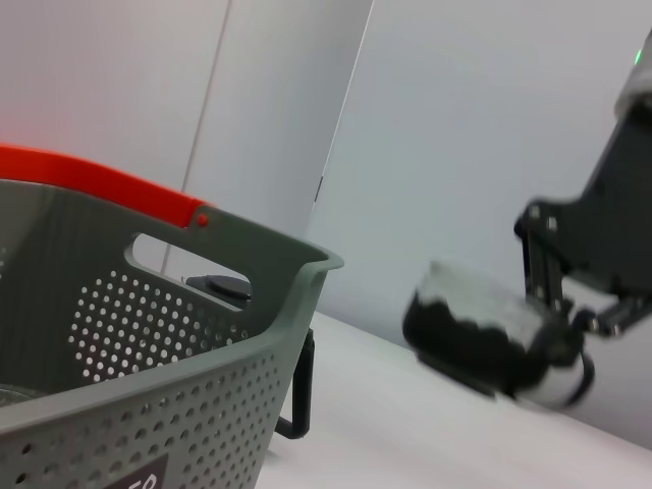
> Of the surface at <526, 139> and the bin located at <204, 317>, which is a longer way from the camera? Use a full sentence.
Of the surface at <526, 139> and the bin located at <204, 317>, the more remote from the camera is the surface at <526, 139>.
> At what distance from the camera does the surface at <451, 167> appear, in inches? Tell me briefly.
The surface at <451, 167> is at a depth of 36.9 in.
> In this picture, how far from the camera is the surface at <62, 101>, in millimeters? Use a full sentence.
From where the picture was taken, the surface at <62, 101> is about 476 mm away.
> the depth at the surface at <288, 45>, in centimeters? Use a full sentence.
The estimated depth of the surface at <288, 45> from the camera is 76.2 cm.
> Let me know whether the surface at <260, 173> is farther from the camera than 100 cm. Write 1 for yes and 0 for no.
0
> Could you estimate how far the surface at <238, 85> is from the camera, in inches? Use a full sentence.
Looking through the camera, the surface at <238, 85> is about 27.1 in away.
